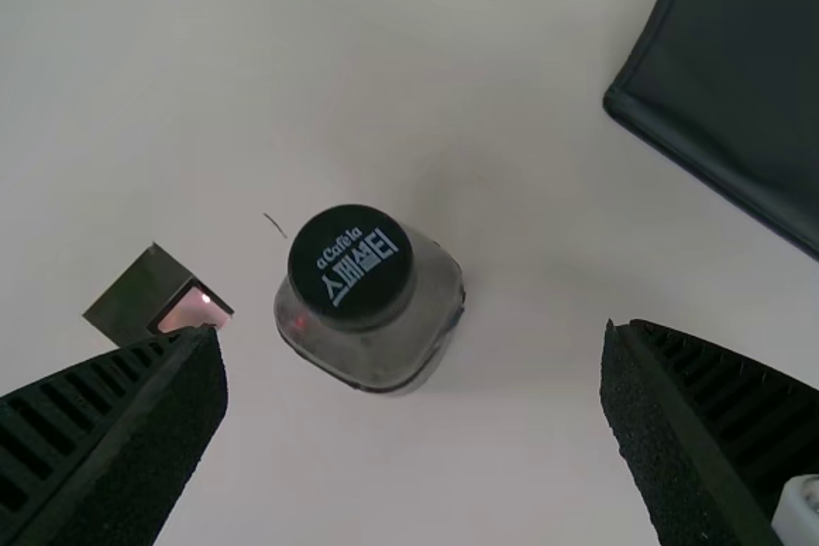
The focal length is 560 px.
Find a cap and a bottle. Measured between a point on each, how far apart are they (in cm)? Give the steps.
Cap: pixel (353, 253), depth ≈ 16.9 cm
Bottle: pixel (371, 295), depth ≈ 16.7 cm
Gap in the image plane ≈ 1.4 cm
Depth gap = 16.9 - 16.7 = 0.2 cm
Distance = √(gap in the image plane² + depth gap²) = √(1.4² + 0.2²) = 1.4 cm
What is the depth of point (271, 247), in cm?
33.8
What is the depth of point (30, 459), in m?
0.074
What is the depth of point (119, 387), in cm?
9.0
